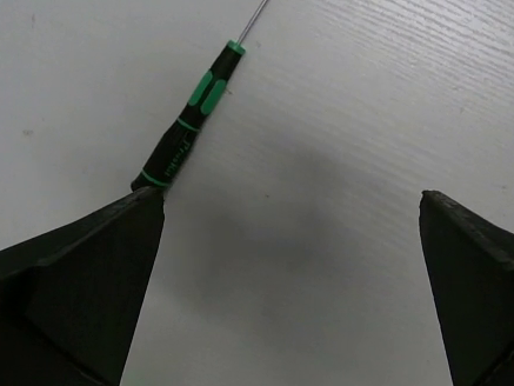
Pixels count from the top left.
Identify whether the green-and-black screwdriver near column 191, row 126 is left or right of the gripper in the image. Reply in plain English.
To reach the green-and-black screwdriver near column 191, row 126, the hand has to go left.
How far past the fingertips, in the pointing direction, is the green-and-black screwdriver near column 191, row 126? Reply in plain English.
The remaining forward travel before the fingers are even with the green-and-black screwdriver near column 191, row 126 is 82 mm.
